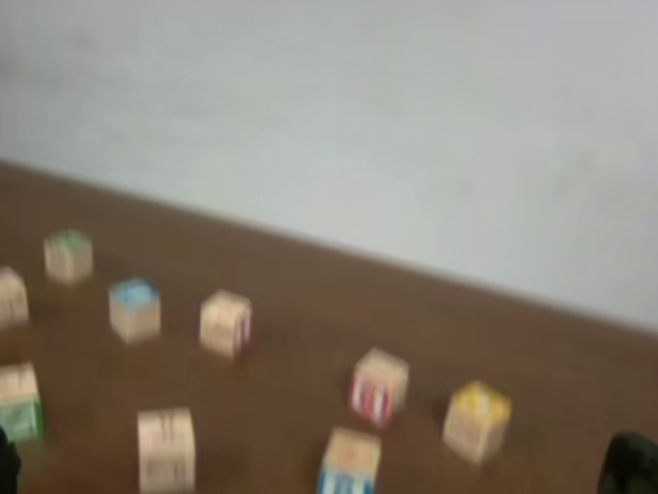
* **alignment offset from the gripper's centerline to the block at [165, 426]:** Left by 8.2 cm, down by 17.7 cm
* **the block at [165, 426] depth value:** 35.5 cm
